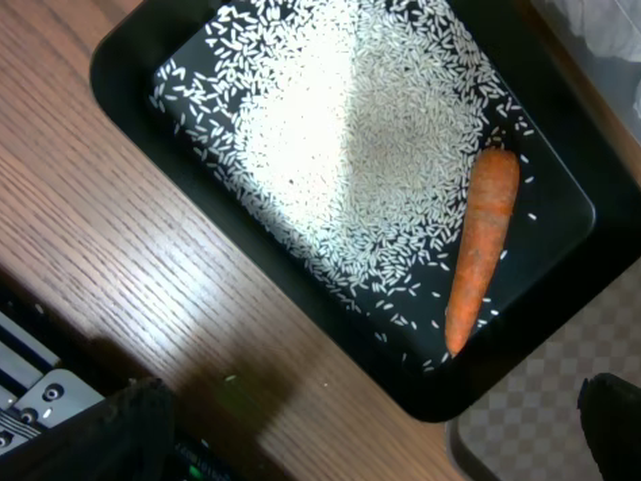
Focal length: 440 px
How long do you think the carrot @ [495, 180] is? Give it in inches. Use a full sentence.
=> The longest visible dimension of the carrot @ [495, 180] is 4.9 in.
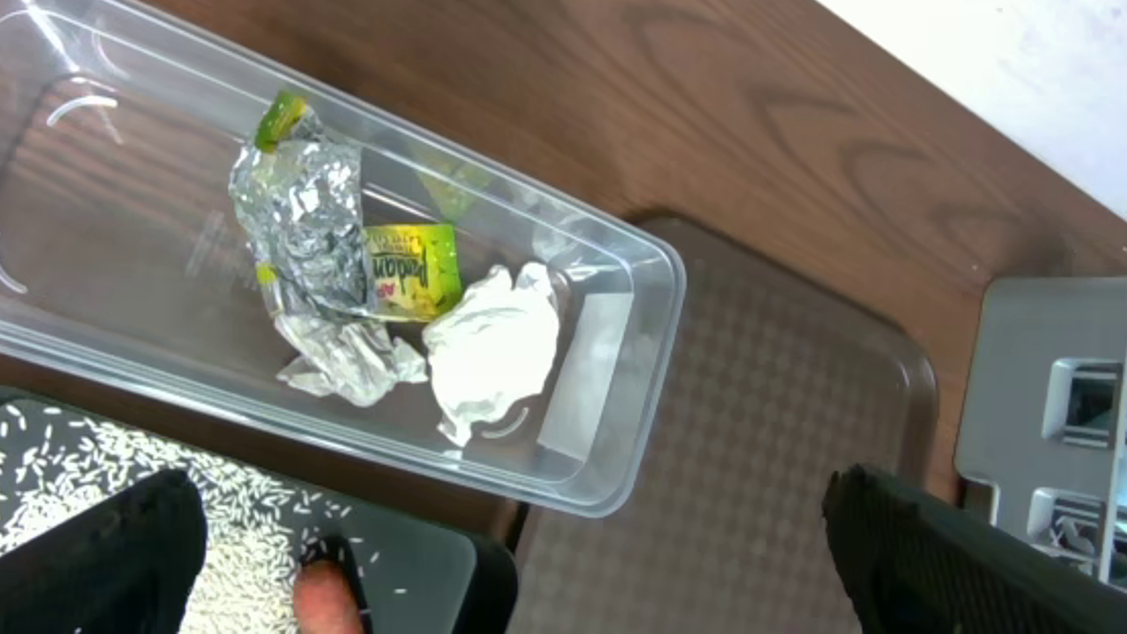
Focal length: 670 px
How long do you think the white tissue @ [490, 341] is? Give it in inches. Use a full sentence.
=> The longest visible dimension of the white tissue @ [490, 341] is 3.5 in.
